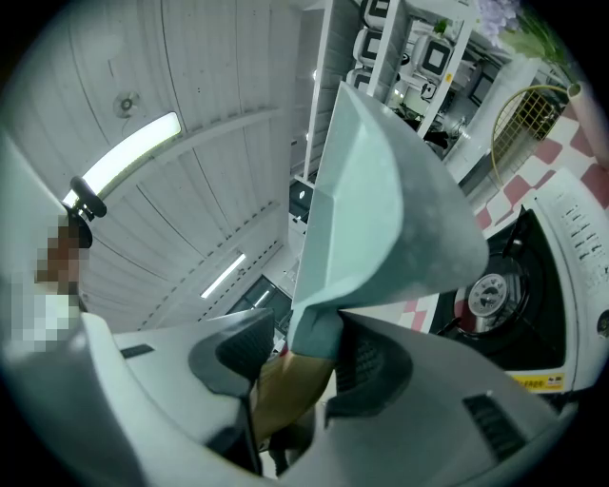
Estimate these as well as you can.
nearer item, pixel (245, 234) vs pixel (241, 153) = pixel (241, 153)
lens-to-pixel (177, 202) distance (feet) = 5
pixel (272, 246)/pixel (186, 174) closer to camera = pixel (186, 174)
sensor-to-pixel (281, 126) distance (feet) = 6
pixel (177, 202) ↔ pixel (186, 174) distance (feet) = 1
